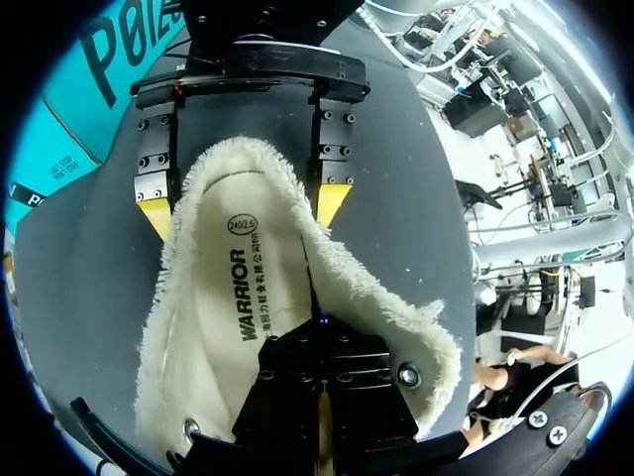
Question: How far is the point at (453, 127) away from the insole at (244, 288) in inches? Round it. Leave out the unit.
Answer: 89

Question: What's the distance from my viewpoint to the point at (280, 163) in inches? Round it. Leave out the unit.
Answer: 4

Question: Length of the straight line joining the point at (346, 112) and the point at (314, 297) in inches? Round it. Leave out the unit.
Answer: 4

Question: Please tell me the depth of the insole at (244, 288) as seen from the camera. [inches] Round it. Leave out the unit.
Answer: 4

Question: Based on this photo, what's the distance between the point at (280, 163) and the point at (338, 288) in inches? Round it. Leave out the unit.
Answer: 3

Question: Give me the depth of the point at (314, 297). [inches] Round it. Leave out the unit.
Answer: 5

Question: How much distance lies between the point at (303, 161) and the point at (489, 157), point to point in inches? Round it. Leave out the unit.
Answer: 109

